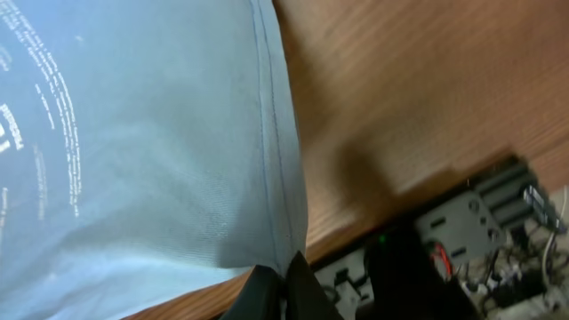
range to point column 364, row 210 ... 31.7 centimetres.
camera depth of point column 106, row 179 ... 31.2 centimetres.
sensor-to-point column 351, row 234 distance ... 30.4 centimetres.
